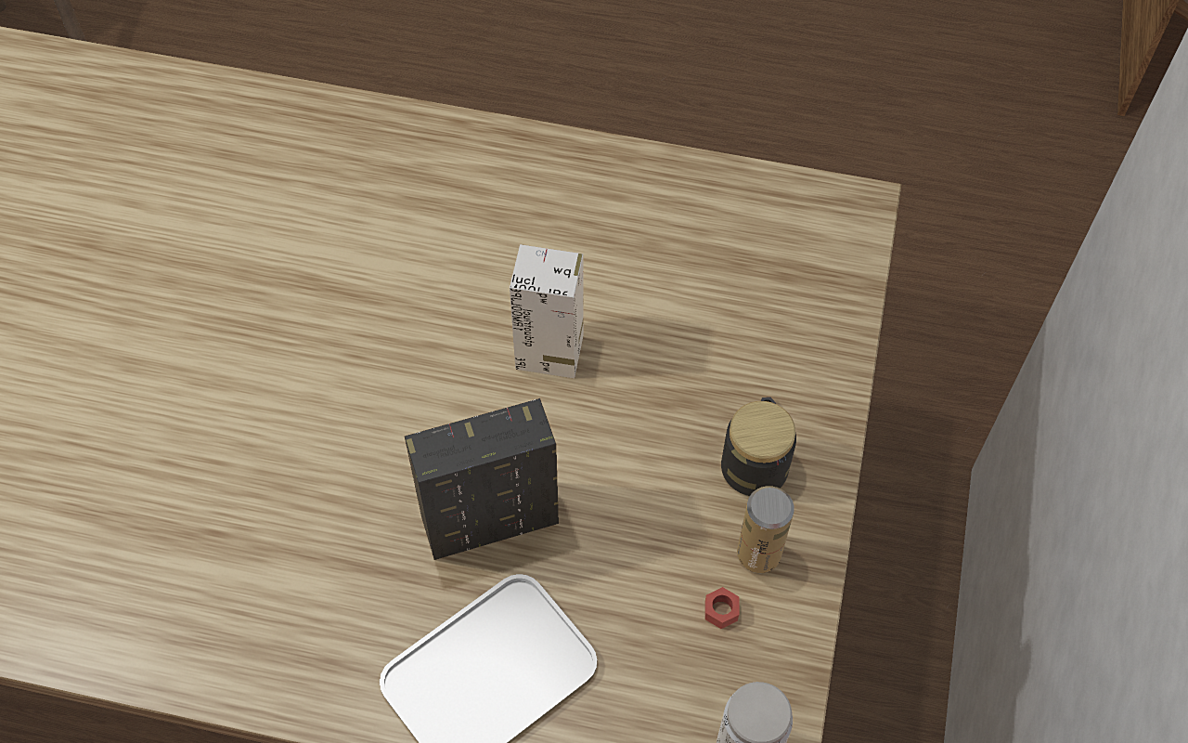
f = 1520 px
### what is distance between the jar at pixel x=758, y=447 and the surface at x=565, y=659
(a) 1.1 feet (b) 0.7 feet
a

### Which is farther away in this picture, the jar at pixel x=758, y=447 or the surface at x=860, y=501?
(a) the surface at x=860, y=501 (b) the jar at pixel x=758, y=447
a

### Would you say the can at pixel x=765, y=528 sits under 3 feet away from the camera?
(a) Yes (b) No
b

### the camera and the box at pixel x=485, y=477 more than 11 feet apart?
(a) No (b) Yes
a

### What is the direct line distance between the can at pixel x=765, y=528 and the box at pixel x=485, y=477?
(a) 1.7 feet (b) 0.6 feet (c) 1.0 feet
c

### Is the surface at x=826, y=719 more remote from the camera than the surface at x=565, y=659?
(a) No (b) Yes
b

